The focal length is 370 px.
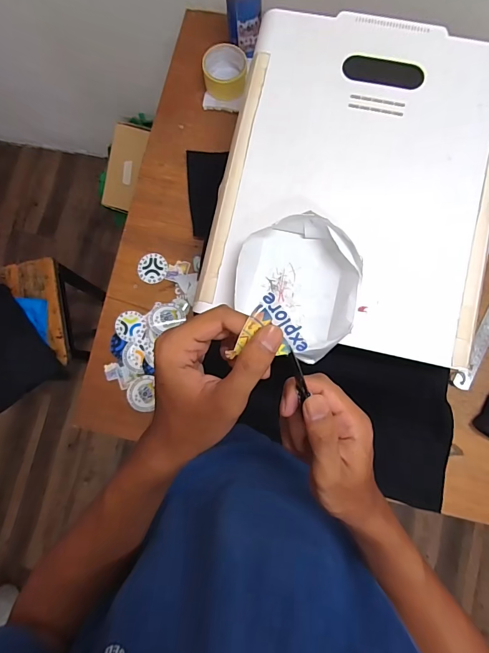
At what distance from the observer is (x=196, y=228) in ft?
2.371

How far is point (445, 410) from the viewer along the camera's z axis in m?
0.622

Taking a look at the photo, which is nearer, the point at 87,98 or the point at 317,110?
the point at 317,110

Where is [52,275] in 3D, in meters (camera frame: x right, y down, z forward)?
(-0.513, -0.136, 0.997)

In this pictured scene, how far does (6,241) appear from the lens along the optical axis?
1635 millimetres

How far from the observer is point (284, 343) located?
0.852 feet

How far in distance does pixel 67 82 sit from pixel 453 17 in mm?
1399

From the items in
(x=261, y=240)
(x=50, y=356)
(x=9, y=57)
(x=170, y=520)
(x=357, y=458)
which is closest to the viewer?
(x=357, y=458)

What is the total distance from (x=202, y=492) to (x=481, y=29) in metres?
1.109

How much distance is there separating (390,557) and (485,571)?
1.446m

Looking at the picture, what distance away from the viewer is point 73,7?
1.353m

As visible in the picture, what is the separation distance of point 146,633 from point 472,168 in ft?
2.153

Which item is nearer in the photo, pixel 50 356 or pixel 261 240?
pixel 261 240

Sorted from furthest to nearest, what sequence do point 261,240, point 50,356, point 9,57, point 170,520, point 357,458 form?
point 9,57 → point 50,356 → point 261,240 → point 170,520 → point 357,458

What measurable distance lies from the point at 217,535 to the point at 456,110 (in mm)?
651

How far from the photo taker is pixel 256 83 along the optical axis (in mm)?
581

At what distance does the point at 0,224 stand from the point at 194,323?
5.914ft

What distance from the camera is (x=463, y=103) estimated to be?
1.833ft

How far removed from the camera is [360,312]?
53.1 cm

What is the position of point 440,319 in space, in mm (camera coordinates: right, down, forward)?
(276, -10, 525)

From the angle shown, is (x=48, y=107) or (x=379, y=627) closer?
(x=379, y=627)

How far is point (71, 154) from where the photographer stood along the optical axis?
5.337ft

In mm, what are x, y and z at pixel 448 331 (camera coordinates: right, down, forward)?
(287, 7, 523)
